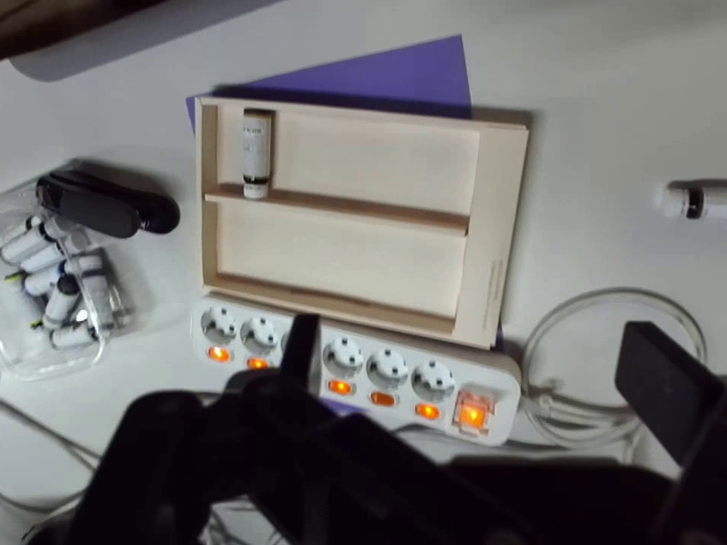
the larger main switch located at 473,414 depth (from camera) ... 49 centimetres
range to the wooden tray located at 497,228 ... 46 centimetres
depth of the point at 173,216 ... 55 centimetres
